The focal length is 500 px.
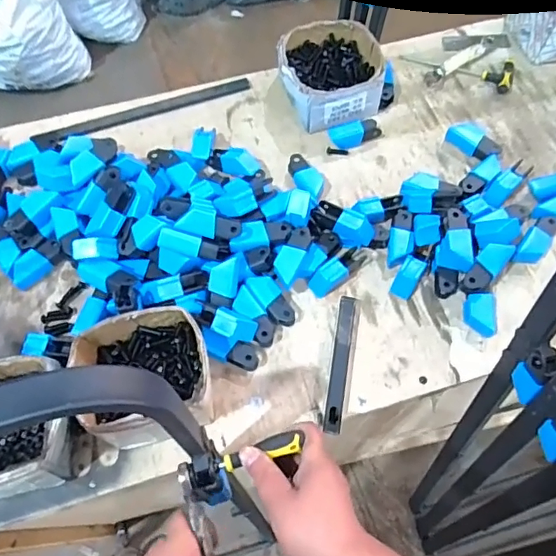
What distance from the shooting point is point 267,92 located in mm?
892

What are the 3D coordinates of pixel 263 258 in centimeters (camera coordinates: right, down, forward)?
(-2.0, -2.7, 67.9)

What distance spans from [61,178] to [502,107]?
74.4 centimetres

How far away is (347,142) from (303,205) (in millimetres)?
204

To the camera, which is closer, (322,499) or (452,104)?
(322,499)

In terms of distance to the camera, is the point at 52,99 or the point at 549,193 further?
the point at 52,99

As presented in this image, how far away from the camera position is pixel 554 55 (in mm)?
918

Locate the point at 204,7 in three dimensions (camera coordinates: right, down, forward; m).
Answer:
(-0.359, -1.323, 2.427)

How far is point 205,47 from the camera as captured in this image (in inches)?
90.31

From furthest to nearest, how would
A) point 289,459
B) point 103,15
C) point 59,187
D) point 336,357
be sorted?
1. point 103,15
2. point 59,187
3. point 336,357
4. point 289,459

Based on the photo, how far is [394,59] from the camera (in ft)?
3.064

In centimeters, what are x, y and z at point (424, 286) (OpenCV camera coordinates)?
(20.9, 1.2, 70.7)

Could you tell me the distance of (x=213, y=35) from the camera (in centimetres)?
246.8

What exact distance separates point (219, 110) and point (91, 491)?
62.6 centimetres

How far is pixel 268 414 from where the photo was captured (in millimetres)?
622

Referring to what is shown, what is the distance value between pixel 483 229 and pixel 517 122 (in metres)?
0.286

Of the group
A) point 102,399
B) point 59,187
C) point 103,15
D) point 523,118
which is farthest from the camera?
point 103,15

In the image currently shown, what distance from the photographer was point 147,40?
2.240 metres

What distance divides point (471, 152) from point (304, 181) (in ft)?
0.945

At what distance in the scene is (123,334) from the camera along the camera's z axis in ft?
2.129

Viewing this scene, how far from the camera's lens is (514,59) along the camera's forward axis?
952mm

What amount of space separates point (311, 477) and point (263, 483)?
0.146 ft
